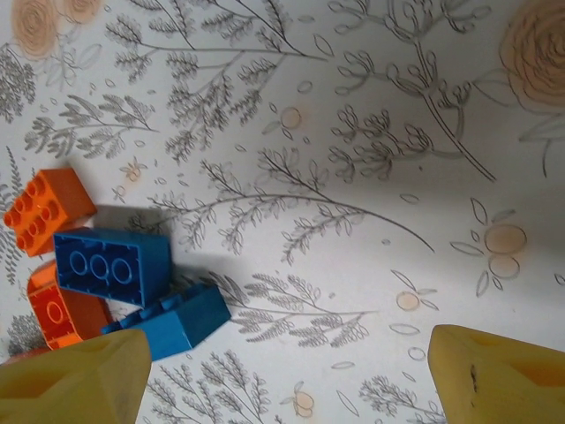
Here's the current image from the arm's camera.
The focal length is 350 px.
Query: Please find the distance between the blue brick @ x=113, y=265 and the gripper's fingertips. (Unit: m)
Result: 0.119 metres.
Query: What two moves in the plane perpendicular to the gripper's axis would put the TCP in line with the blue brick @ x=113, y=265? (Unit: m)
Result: 0.087 metres left, 0.026 metres down.
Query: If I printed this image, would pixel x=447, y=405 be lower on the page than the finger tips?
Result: Yes.
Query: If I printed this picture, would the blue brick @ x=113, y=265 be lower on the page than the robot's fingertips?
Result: No.
